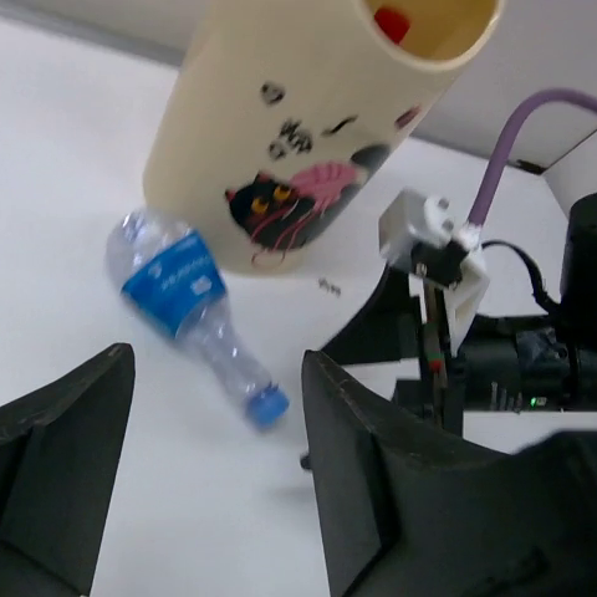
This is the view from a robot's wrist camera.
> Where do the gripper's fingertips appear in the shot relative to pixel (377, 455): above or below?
Above
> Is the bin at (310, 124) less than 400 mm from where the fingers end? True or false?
True
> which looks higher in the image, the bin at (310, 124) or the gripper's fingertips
The bin at (310, 124)
